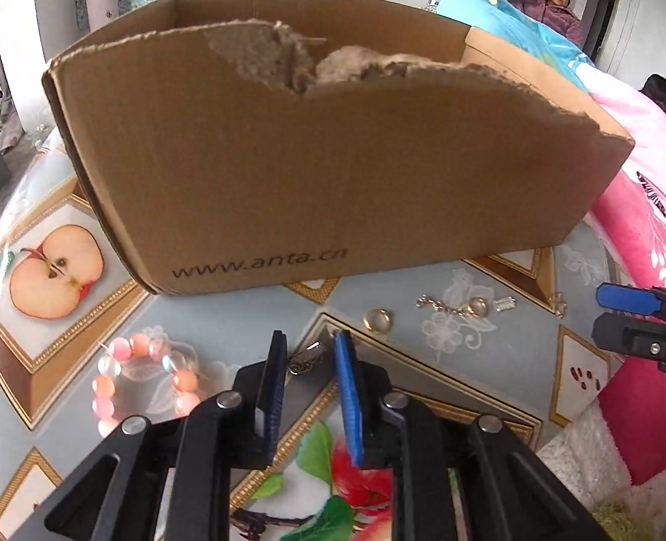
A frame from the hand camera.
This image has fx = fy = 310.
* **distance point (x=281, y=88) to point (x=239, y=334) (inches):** 4
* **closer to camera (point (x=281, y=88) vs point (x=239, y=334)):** point (x=281, y=88)
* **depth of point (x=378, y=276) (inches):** 6
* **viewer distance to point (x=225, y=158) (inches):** 3
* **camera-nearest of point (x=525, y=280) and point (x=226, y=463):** point (x=226, y=463)
